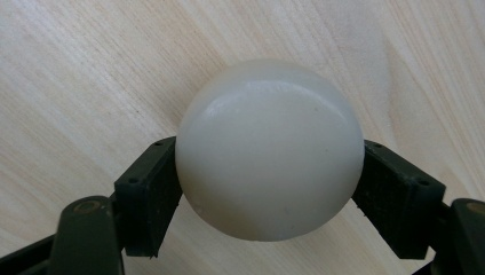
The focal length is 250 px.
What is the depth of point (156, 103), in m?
0.120
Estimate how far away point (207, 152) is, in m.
0.079
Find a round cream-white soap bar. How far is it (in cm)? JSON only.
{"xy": [270, 147], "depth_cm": 7.6}
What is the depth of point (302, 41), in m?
0.119
